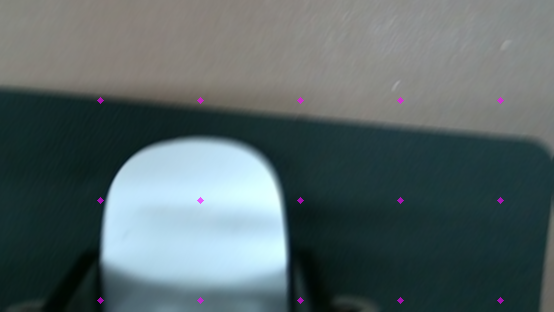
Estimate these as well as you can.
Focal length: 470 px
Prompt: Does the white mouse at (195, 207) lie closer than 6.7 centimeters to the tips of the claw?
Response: Yep

